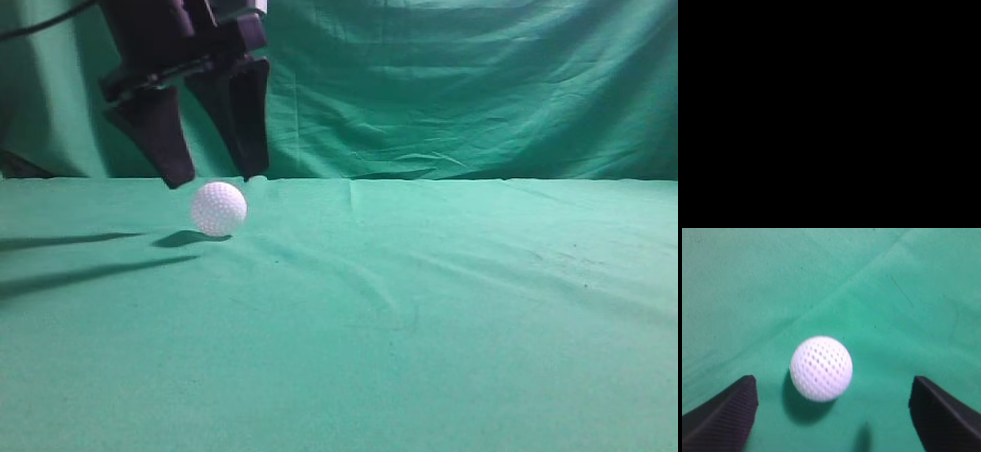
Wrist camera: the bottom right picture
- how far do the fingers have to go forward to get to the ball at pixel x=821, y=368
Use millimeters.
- Roughly 12 millimeters ahead of the tips.
